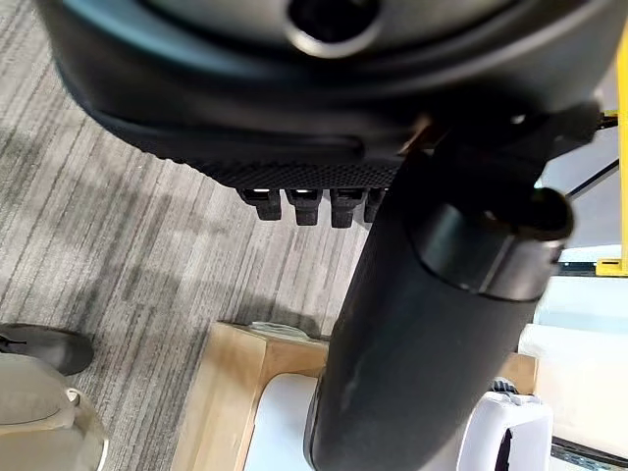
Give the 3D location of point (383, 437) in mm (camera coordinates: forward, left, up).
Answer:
(77, -14, -49)

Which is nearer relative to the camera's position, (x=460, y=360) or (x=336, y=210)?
(x=460, y=360)

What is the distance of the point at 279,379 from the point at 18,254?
0.391m

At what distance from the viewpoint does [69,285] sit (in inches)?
16.89

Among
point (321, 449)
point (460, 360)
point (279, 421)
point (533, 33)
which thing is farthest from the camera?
point (279, 421)

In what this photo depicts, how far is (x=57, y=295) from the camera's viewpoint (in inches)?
16.52

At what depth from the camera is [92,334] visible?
1.463 feet

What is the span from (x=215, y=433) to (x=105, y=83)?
53.2 centimetres

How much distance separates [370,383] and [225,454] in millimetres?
473

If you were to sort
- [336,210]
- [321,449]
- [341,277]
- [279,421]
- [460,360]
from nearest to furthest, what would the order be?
1. [460,360]
2. [321,449]
3. [336,210]
4. [279,421]
5. [341,277]

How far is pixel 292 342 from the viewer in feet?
1.545

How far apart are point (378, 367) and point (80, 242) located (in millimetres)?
527

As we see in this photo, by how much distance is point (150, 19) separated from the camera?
41 mm

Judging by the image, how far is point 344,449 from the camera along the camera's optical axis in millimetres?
84

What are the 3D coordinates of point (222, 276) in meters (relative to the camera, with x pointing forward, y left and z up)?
(0.577, 0.204, -0.057)

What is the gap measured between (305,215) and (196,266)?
41.5 centimetres

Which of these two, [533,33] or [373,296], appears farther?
[373,296]

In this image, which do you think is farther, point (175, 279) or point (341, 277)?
point (341, 277)

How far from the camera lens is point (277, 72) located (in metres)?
0.046

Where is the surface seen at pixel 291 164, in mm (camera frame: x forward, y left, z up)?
(78, 9, 22)

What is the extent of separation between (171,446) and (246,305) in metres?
0.266

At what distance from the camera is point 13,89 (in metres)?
0.389

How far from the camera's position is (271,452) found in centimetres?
38.2
